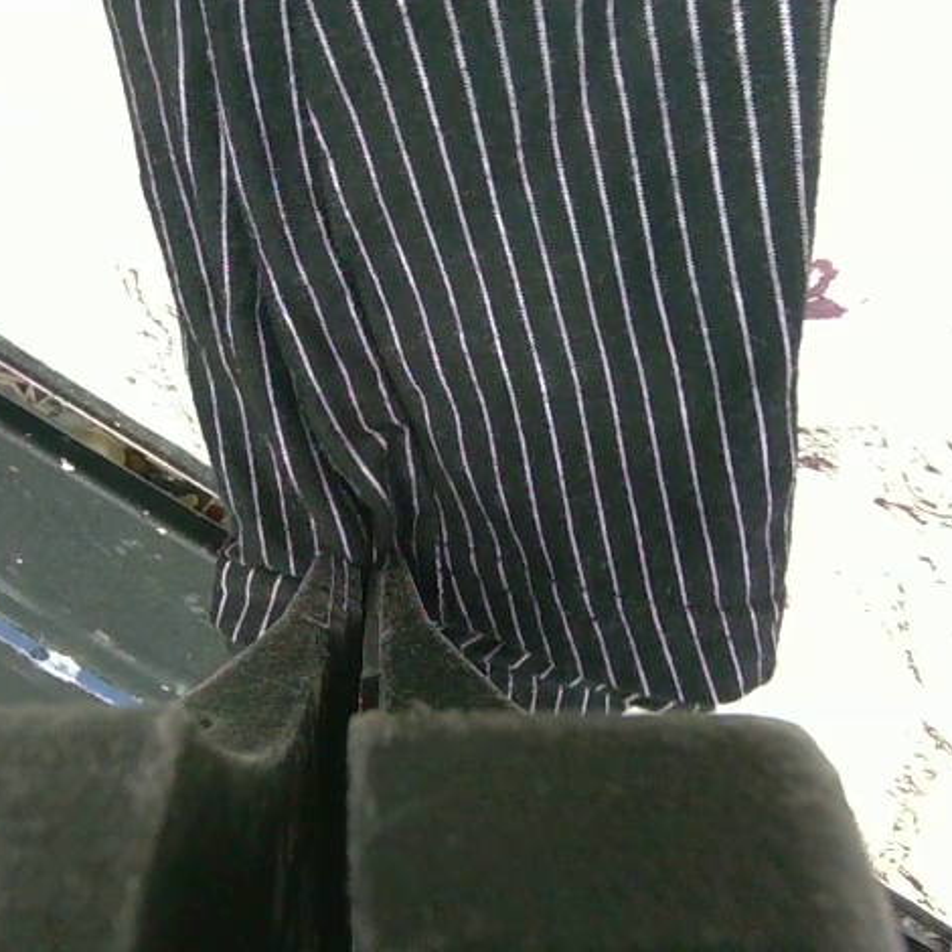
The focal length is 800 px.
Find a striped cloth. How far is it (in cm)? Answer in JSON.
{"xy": [487, 223], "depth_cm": 11.2}
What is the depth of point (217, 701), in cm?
7.9
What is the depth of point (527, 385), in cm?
12.1
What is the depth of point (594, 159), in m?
0.104
